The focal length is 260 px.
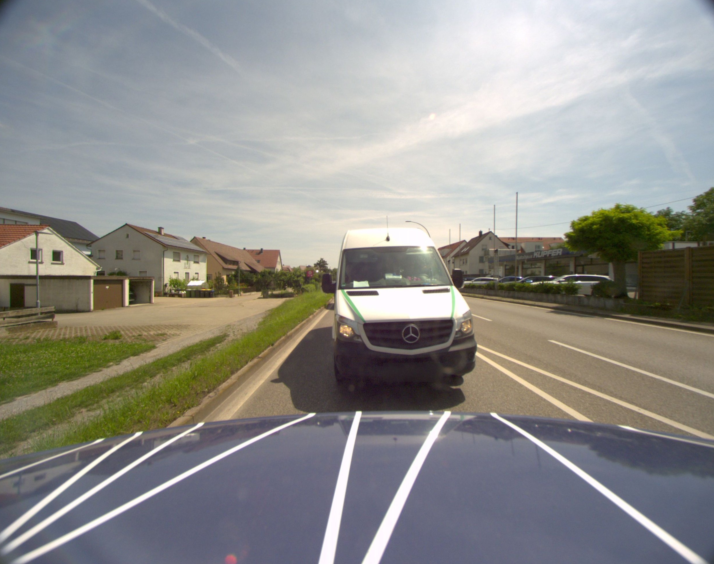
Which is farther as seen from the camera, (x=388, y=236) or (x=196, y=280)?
(x=196, y=280)

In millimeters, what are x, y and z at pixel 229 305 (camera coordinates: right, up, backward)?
(-11583, -2106, -23916)

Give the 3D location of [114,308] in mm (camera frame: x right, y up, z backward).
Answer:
(-18754, -2038, -20481)

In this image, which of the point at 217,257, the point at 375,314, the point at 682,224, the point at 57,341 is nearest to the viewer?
the point at 375,314

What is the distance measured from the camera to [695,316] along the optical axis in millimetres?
7394

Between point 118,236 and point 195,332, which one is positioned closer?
point 195,332

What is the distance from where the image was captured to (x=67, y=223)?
3744 cm

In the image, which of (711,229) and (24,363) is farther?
(711,229)

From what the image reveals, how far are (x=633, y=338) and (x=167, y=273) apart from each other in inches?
1691

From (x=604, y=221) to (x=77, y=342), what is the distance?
66.3ft

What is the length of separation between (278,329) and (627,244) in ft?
43.4

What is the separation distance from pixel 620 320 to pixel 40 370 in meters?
16.0

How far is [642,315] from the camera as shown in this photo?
877 centimetres

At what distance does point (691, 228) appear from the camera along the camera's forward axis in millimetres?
32997

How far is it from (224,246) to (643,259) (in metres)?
65.0

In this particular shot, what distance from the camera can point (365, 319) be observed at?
334 centimetres

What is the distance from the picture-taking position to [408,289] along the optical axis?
4.21 meters

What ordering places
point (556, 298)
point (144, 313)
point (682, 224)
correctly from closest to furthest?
point (556, 298), point (144, 313), point (682, 224)

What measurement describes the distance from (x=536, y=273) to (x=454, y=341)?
44.2 meters

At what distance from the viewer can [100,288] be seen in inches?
764

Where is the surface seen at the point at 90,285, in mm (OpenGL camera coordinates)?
(-18619, -251, -18518)

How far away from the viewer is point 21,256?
63.7 feet

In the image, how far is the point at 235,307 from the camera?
2167 centimetres
